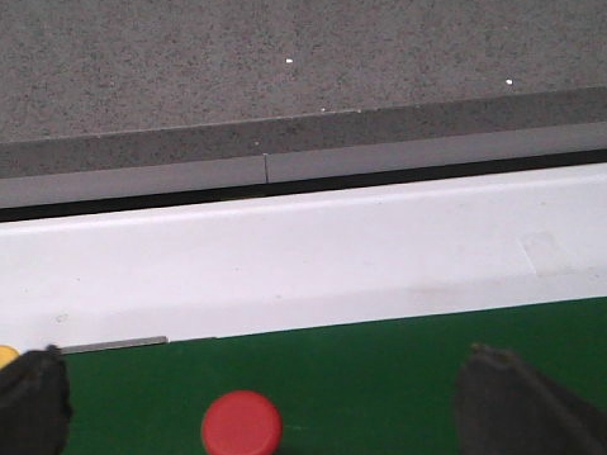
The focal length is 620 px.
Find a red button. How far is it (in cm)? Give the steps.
Position in the image: (241, 430)
Edge pixels: (202, 429), (281, 429)
Size in pixels = 281 - 202 = 79 px
Real size ≈ 4.0 cm
Depth = focal length * real size / size in pixels = 620 * 4.0 / 79 = 31.4 cm
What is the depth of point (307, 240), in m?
0.547
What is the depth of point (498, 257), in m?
0.519
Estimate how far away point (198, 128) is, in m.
0.513
